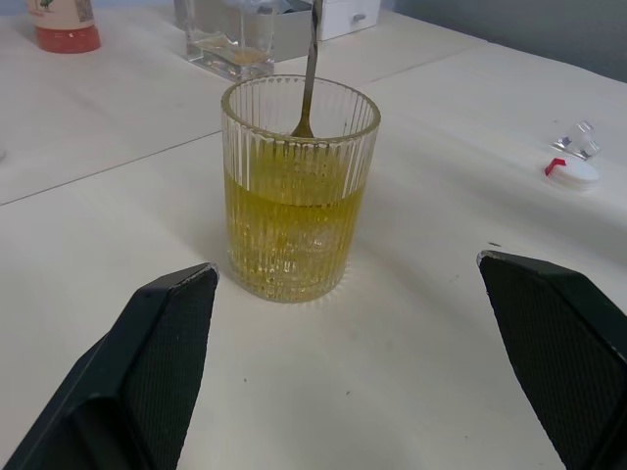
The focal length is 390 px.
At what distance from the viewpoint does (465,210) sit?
0.947 feet

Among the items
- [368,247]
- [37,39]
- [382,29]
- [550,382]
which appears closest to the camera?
[550,382]

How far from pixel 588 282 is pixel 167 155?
0.294 meters

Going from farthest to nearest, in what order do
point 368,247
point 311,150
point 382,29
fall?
point 382,29, point 368,247, point 311,150

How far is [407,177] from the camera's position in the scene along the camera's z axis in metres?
0.314

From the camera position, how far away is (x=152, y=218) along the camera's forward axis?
9.61 inches

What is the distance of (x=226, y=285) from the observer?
212 mm

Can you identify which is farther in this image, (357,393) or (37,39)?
(37,39)

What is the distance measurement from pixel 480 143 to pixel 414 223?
165 mm

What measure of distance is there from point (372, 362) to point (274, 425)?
0.180 feet

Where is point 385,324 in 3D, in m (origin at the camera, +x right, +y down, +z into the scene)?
(0.037, 0.049, 0.203)

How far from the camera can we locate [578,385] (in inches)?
2.58

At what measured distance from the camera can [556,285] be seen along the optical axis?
72 mm

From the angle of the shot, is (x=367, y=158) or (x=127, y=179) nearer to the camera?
(x=367, y=158)

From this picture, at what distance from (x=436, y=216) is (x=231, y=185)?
16.1 cm

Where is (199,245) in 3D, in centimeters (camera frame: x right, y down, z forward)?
(-6.9, 0.9, 23.1)

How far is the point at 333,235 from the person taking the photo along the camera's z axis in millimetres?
183

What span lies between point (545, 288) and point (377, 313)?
139mm

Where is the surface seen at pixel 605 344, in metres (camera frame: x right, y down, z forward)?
(0.045, 0.018, 0.060)

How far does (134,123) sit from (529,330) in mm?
346

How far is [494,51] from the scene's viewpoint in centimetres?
64.7

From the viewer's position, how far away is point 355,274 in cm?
22.9

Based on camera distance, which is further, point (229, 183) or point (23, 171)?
point (23, 171)
